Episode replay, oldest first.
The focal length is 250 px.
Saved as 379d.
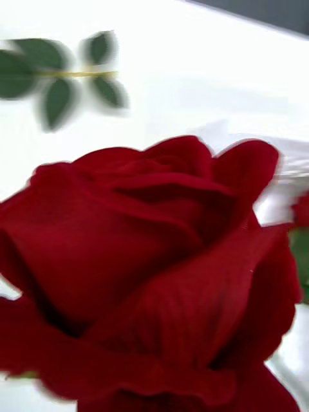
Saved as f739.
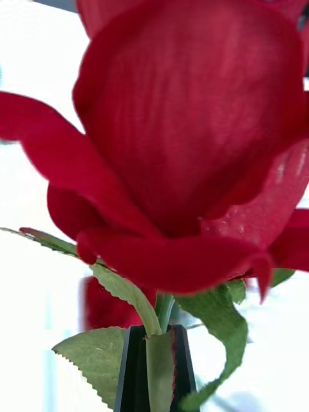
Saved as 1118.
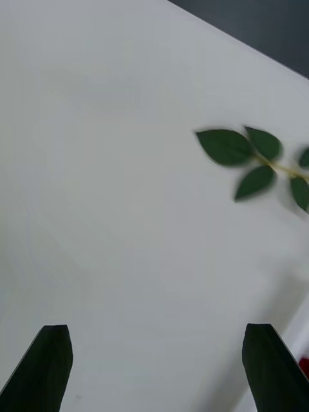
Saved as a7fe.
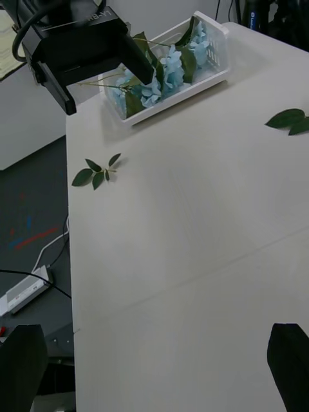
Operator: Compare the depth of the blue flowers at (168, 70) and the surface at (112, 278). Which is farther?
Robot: The blue flowers at (168, 70).
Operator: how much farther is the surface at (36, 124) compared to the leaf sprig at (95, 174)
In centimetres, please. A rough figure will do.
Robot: 173 centimeters.
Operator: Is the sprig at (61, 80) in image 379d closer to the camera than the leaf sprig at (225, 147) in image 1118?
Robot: Yes.
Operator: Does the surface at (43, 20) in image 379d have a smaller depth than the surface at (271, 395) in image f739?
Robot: Yes.
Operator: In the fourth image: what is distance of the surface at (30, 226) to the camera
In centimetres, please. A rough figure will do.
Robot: 200 centimeters.
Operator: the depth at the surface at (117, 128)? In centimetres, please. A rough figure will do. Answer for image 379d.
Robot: 28 centimeters.
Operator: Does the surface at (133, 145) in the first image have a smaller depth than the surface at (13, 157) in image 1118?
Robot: Yes.
